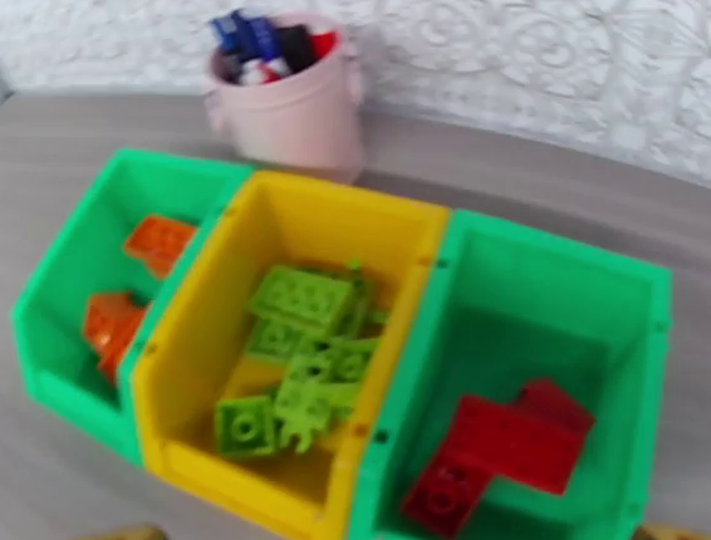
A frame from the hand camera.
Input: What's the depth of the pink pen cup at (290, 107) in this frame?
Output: 30.8 cm
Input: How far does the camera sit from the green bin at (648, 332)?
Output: 21.7 cm
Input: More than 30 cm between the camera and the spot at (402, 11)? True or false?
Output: true
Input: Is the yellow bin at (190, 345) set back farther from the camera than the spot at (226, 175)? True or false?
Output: false
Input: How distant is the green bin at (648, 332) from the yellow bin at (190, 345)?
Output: 23.1 cm
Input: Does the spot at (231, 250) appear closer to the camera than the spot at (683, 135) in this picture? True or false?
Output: true
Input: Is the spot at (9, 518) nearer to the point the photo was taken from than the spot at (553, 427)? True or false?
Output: false
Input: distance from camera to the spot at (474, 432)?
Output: 23.2 cm
